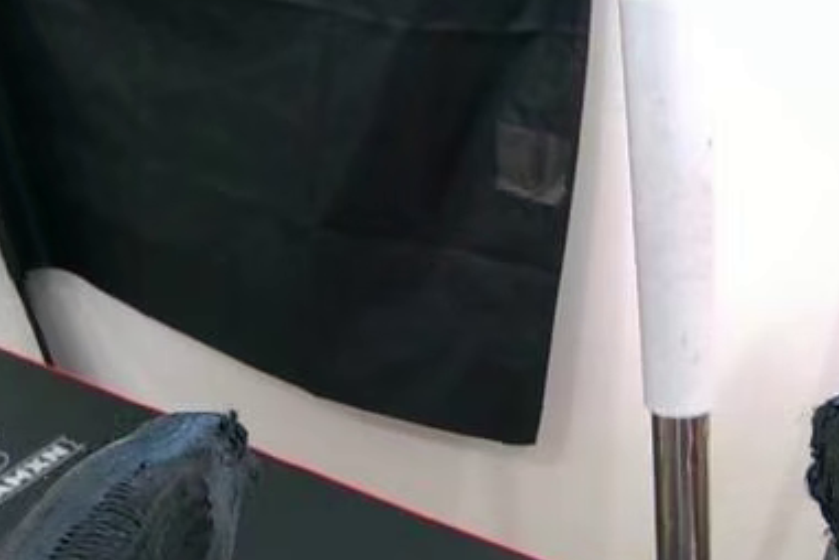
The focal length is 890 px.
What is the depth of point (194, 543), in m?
0.09
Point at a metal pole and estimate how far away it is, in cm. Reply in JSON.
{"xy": [679, 437], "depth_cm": 24.3}
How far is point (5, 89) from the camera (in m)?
0.94
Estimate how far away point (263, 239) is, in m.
0.85
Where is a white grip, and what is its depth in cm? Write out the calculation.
Location: (668, 122)
Endpoints: (633, 181), (712, 176)
Span in the image = √((712 − 633)² + (181 − 176)²) = 79 px
True span ≈ 1.9 cm
Depth = focal length × true span / span in the image = 890 × 1.9 / 79 = 21.4 cm
